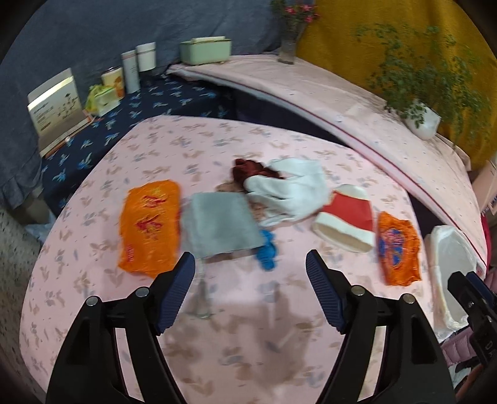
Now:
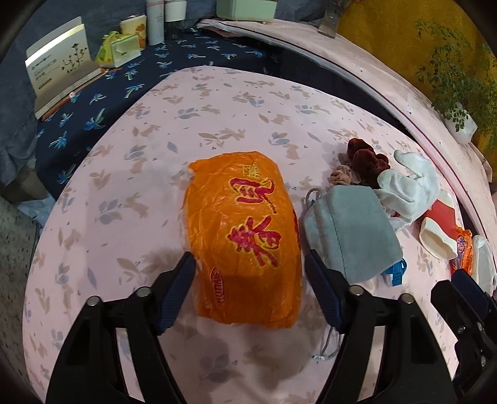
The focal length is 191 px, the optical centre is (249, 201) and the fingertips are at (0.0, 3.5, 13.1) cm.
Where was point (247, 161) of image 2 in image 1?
[156, 185]
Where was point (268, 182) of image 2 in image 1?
[164, 196]
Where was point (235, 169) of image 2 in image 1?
[147, 191]
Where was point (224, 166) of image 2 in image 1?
[142, 189]
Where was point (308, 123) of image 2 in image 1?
[217, 153]
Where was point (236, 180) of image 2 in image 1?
[146, 196]
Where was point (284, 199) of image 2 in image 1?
[171, 205]
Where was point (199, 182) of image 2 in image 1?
[129, 199]
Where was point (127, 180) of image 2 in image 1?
[100, 201]
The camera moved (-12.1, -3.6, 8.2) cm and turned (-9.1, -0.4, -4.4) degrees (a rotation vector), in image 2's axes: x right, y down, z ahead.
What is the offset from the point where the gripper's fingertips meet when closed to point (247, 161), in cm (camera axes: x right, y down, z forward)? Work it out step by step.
In image 1: (156, 185)
Lens distortion: too large to triangulate
Depth ≈ 15.1 cm
Right of the camera = (x - centre x) · depth / focal length = (247 - 249) · 15.1 / 191 = -0.2 cm
Down from the camera = (y - centre y) · depth / focal length = (161 - 201) · 15.1 / 191 = -3.2 cm
Offset = (right, down, depth) - fingertips = (-0.2, -3.2, 15.1) - (0.0, 3.5, 13.1) = (-0.2, -6.7, 2.0) cm
Between the fingers? no
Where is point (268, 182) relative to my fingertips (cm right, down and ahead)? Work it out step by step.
In image 1: (164, 196)
Lens distortion: too large to triangulate
Depth ≈ 14.4 cm
Right of the camera = (x - centre x) · depth / focal length = (268 - 249) · 14.4 / 191 = 1.4 cm
Down from the camera = (y - centre y) · depth / focal length = (182 - 201) · 14.4 / 191 = -1.4 cm
Offset = (right, down, depth) - fingertips = (1.4, -1.4, 14.4) - (0.0, 3.5, 13.1) = (1.4, -4.9, 1.3) cm
Between the fingers? no
